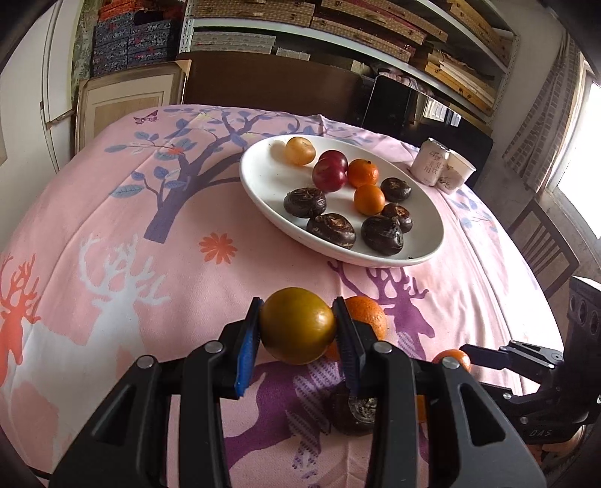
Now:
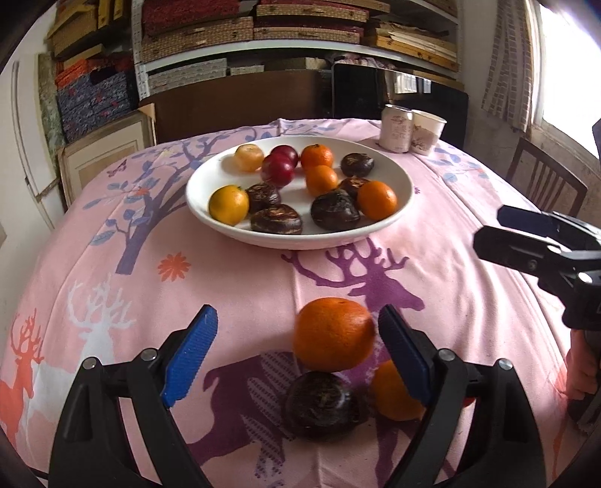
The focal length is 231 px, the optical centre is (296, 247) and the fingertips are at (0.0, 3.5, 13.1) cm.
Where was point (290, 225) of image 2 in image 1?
[348, 238]
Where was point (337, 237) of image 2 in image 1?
[383, 261]
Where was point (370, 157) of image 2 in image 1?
[408, 186]
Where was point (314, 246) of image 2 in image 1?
[361, 263]
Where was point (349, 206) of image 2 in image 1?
[398, 235]
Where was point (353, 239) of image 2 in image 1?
[394, 265]
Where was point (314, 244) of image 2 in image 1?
[362, 261]
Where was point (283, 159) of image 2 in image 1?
[338, 166]
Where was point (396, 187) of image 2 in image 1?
[429, 224]
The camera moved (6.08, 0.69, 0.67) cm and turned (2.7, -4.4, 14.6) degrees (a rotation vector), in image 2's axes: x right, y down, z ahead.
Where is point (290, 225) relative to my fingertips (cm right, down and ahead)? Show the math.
Same point in image 1: (348, 238)
Lens distortion: small
With the camera's turn undone = (348, 238) rotated by (-2.7, 4.4, -14.6) degrees = (364, 233)
Parallax in x = 364 − 290 = 74 px
Pixels from centre = 364 − 296 = 68 px
Depth = (focal length × move right − pixels from centre × move ahead) ÷ parallax = (231 × 6.08 − 68 × 0.67) ÷ 74 = (1404.48 − 45.56) ÷ 74 = 1358.92 ÷ 74 = 18.4 cm
Right of the camera = (x − centre x) × depth ÷ focal length = (290 − 296) × 18.4 ÷ 231 = -0.5 cm
Down from the camera = (y − centre y) × depth ÷ focal length = (225 − 247) × 18.4 ÷ 231 = -1.8 cm
From the fingertips = (right, down, depth) − fingertips = (-0.5, -1.8, 18.4) − (0.0, 3.5, 13.1) = (-0.5, -5.3, 5.3) cm
Is that point where the fingertips would close? no
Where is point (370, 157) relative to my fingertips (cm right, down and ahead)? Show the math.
Same point in image 1: (408, 186)
Lens distortion: too large to triangulate
Estimated depth ≈ 30.2 cm
Right of the camera ≈ 10.5 cm
Down from the camera ≈ -13.0 cm
From the fingertips = (right, down, depth) − fingertips = (10.5, -13.0, 30.2) − (0.0, 3.5, 13.1) = (10.5, -16.5, 17.1) cm
Is that point where the fingertips would close? no
